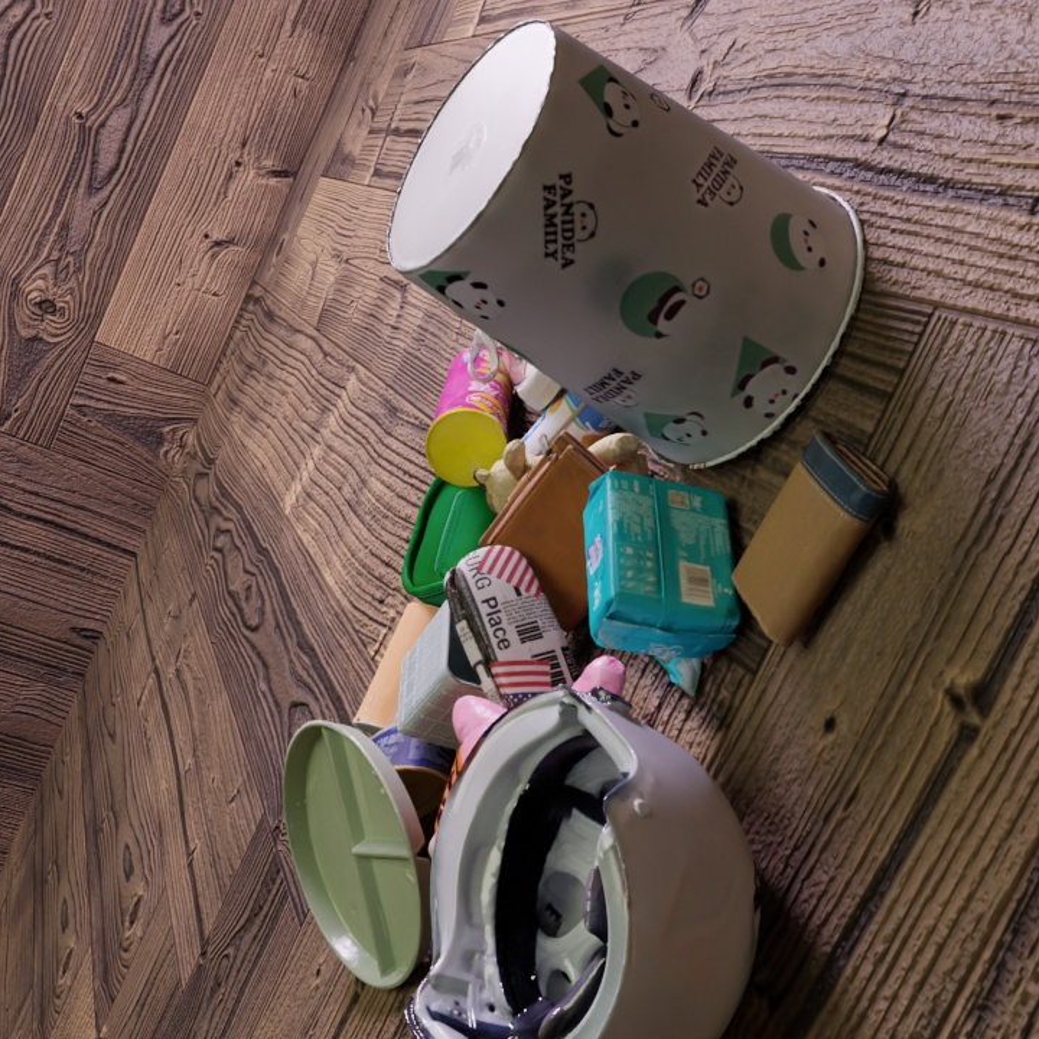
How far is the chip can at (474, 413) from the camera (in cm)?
123.8
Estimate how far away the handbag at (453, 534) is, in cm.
121.8
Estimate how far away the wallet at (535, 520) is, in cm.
102.1
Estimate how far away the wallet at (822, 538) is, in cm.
80.5
